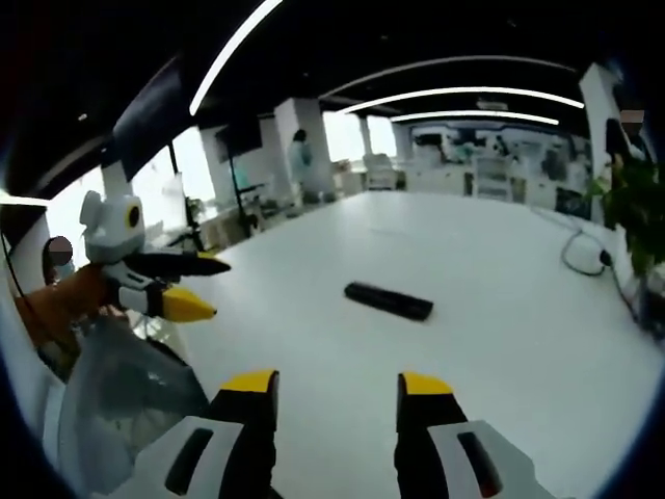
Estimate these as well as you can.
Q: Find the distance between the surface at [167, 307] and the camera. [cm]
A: Roughly 14.6 cm from the viewpoint.
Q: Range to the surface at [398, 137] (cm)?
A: The surface at [398, 137] sits about 386.5 cm away.
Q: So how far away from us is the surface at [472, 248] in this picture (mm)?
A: Close to 455 mm.
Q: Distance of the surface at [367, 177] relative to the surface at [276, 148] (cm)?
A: Best guess: 168.4 cm.
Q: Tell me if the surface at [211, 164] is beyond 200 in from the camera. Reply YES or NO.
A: NO.
